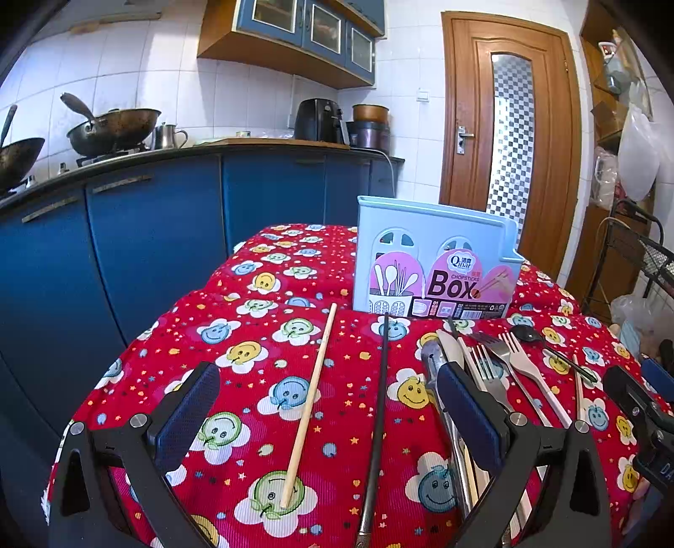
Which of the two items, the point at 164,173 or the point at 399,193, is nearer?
the point at 164,173

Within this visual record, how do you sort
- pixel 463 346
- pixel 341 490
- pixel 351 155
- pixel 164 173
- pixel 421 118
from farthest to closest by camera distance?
pixel 421 118
pixel 351 155
pixel 164 173
pixel 463 346
pixel 341 490

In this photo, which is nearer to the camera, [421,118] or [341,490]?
[341,490]

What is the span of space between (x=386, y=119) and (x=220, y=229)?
4.172ft

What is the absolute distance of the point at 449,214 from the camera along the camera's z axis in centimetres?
20.9

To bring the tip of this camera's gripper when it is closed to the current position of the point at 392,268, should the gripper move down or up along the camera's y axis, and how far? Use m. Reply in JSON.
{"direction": "up", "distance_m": 0.053}

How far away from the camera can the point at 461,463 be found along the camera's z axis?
0.355ft

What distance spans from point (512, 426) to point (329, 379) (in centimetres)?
13.6

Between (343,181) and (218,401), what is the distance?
1.10 metres

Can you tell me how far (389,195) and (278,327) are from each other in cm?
148.5

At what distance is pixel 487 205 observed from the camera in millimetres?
1289

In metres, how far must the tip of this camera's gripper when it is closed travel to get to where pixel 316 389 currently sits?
0.05

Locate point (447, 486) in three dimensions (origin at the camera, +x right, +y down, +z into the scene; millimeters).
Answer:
(64, 108, 101)

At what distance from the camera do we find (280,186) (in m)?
0.81

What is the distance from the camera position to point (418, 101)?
49.45 inches

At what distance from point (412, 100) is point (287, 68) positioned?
0.79 m

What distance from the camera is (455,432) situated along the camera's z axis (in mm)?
128

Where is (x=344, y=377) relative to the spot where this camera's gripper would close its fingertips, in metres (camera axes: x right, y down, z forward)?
(0.010, 0.030, 0.051)

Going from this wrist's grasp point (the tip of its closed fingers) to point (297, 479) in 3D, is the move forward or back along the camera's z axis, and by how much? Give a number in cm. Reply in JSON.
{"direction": "back", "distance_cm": 2.1}

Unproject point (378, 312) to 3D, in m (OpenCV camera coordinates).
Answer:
(0.048, 0.024, 0.261)

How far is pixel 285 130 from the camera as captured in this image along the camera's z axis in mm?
1301

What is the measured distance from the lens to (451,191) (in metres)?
1.39

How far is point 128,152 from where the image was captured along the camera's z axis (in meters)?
0.55

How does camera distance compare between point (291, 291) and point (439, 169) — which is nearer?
point (291, 291)

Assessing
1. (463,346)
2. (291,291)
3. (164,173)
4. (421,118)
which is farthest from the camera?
(421,118)

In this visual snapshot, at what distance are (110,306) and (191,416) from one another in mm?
623

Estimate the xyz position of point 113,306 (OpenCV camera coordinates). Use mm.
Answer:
(-534, 44, 472)
